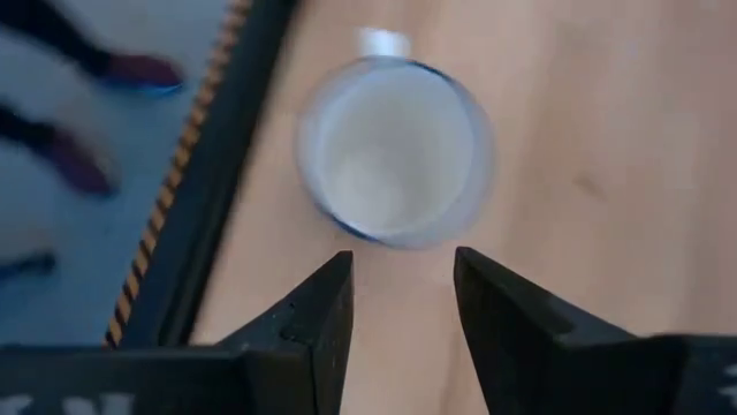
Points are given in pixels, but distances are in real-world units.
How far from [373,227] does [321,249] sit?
10.6cm

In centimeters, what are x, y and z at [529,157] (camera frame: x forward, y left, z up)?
(28.7, -12.4, 3.9)

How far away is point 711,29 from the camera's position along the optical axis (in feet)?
1.034

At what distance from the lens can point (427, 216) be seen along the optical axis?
0.169m

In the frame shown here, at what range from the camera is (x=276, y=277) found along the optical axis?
0.260 metres

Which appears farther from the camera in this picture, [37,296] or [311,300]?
[37,296]

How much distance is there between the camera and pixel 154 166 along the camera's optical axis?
1.030 meters

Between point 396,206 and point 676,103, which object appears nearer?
point 396,206

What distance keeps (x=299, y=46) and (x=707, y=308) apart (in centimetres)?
37.0

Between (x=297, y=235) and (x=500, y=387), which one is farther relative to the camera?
(x=297, y=235)

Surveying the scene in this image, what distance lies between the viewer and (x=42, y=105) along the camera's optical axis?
1.008 meters

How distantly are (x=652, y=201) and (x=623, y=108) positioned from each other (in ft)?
0.252

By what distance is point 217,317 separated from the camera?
0.832 ft

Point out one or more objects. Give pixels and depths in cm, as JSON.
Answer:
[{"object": "white mug", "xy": [395, 152], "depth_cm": 17.4}]

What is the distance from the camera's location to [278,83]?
0.278 m

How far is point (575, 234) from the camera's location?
28.2 centimetres

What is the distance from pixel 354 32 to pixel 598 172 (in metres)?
0.219

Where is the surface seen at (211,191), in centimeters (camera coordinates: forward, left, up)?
(26.3, 11.0, 1.1)
